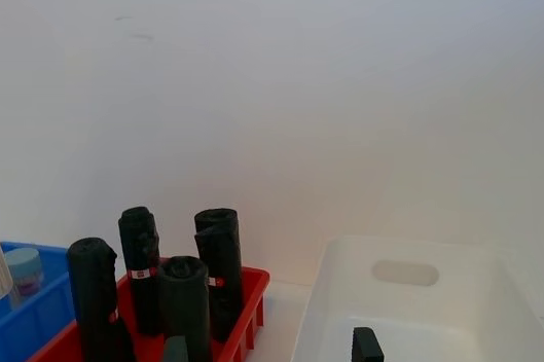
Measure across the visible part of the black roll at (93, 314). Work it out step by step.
Physical span ≈ 3.7 cm
Endpoints: (76, 318), (117, 310)
Span in the image = √((117 - 76)² + (318 - 310)²) = 42 px
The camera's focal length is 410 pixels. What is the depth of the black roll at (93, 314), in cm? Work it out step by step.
Depth = focal length × physical span / span in the image = 410 × 3.7 / 42 = 36.1 cm
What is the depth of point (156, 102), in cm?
57.6
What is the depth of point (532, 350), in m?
0.34
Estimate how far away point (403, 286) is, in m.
0.51
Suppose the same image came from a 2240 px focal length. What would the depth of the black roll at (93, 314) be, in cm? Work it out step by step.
Depth = focal length × physical span / span in the image = 2240 × 3.7 / 42 = 197.3 cm
